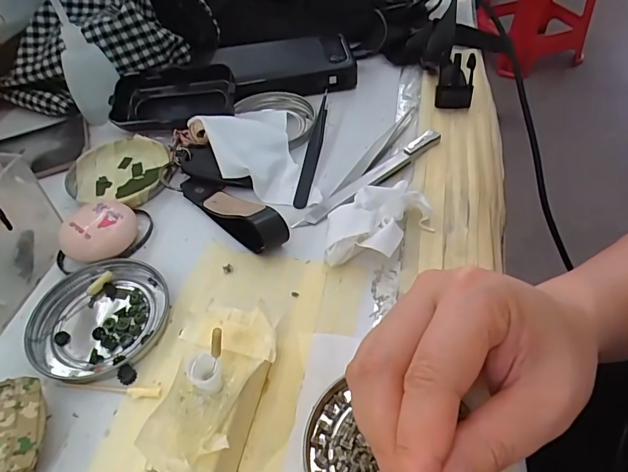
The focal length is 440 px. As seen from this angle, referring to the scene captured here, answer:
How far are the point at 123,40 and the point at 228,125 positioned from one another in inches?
5.41

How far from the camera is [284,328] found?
25.1cm

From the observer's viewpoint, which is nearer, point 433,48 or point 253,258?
point 253,258

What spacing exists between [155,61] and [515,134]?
1.31 meters

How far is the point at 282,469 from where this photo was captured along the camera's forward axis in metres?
0.20

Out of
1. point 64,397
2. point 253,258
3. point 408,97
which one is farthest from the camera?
point 408,97

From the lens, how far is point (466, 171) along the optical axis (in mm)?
324

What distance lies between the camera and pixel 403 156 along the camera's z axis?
0.33m

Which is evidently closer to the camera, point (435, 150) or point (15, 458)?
point (15, 458)

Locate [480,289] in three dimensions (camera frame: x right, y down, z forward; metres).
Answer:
(0.061, 0.020, 0.160)

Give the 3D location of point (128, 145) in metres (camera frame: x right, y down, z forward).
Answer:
(-0.157, -0.077, 0.369)

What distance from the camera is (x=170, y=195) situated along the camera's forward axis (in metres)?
0.33

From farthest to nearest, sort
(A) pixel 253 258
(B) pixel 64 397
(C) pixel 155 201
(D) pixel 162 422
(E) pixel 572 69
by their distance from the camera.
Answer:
(E) pixel 572 69 → (C) pixel 155 201 → (A) pixel 253 258 → (B) pixel 64 397 → (D) pixel 162 422

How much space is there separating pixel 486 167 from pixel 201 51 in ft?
0.99

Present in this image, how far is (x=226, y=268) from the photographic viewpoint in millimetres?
280

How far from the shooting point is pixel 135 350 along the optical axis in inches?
9.66

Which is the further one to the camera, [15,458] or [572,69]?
[572,69]

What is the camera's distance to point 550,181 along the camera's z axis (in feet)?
5.75

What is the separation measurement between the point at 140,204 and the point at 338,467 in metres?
0.23

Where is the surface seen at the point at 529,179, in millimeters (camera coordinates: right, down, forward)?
(674, -178, 1369)

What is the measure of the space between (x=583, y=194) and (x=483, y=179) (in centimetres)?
169.7

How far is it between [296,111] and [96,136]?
7.21 inches

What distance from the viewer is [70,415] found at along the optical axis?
22.6 cm
